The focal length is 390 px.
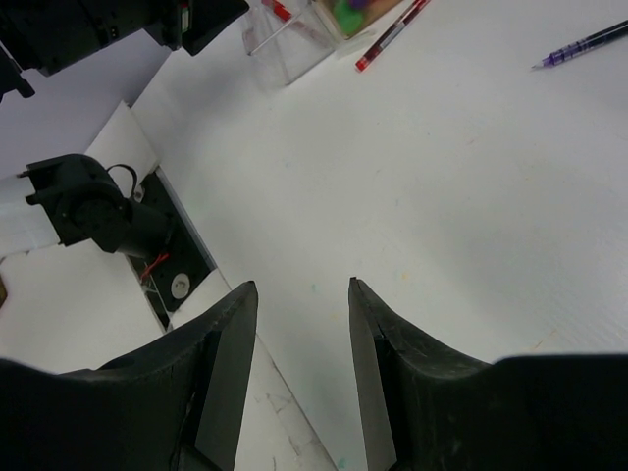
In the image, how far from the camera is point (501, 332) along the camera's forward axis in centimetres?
26.4

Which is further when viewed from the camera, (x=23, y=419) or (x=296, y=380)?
(x=296, y=380)

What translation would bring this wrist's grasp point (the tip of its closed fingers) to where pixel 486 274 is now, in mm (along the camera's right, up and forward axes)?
(128, -7, 130)

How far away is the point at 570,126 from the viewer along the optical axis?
0.897ft

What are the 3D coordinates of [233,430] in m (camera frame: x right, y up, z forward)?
(-0.022, -0.051, 0.101)

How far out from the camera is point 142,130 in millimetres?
580

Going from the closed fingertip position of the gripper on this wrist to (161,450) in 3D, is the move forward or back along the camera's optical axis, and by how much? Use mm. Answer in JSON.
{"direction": "back", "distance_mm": 87}

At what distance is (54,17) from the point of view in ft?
0.928

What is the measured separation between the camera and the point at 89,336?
0.524 m

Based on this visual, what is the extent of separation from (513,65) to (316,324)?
268 mm

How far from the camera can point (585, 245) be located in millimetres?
251

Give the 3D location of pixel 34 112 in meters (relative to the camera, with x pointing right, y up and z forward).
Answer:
(-0.424, 0.190, 0.578)

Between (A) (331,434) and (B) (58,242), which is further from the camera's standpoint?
(B) (58,242)

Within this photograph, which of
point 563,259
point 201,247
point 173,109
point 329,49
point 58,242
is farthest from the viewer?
point 173,109

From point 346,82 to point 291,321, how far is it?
242mm

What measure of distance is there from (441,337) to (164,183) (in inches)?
15.94

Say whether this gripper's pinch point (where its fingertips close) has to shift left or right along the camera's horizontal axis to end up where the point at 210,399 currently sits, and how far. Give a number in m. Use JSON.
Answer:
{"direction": "left", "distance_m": 0.017}

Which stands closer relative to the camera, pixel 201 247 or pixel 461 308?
pixel 461 308

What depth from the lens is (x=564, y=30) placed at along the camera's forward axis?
29.1 centimetres

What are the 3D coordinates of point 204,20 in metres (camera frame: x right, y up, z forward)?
(-0.106, 0.208, 0.366)

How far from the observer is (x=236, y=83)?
48.8 centimetres

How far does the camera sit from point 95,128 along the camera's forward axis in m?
0.642

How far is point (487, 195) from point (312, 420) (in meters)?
0.229

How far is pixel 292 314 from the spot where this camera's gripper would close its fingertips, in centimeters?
21.7

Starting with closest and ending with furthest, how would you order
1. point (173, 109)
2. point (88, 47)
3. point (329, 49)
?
point (88, 47) → point (329, 49) → point (173, 109)

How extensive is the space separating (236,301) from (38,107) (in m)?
0.641

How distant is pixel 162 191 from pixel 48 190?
0.169m
